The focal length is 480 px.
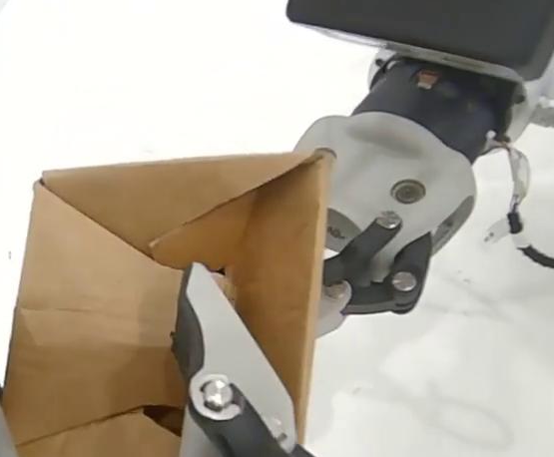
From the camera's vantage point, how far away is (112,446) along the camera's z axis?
126mm

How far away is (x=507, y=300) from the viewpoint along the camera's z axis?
0.409 meters

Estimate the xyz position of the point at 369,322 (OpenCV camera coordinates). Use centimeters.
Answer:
(6.6, 6.9, 38.1)

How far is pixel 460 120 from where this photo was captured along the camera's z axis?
23.5 cm

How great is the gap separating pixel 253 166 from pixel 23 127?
1.259 ft

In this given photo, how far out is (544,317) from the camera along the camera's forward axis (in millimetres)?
406

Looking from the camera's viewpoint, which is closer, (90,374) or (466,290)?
(90,374)

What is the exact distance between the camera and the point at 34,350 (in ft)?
0.400

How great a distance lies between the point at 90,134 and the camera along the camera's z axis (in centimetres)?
44.2

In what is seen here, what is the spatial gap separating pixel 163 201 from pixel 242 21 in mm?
457

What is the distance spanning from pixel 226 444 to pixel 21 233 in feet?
1.173

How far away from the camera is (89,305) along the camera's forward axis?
0.424 ft

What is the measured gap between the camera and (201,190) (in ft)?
0.472

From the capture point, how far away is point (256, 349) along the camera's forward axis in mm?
107

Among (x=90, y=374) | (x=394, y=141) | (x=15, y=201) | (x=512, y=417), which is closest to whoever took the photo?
(x=90, y=374)

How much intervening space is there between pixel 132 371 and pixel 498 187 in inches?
15.96

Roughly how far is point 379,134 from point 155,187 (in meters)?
0.117

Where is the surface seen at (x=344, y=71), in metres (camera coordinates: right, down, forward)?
(0.062, -0.152, 0.521)

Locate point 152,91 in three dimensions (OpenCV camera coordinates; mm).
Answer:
(-121, -139, 481)

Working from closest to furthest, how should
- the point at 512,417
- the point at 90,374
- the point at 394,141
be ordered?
1. the point at 90,374
2. the point at 394,141
3. the point at 512,417

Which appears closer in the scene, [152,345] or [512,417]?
[152,345]

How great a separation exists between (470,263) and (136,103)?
32.1cm

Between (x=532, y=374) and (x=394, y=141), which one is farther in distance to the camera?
(x=532, y=374)
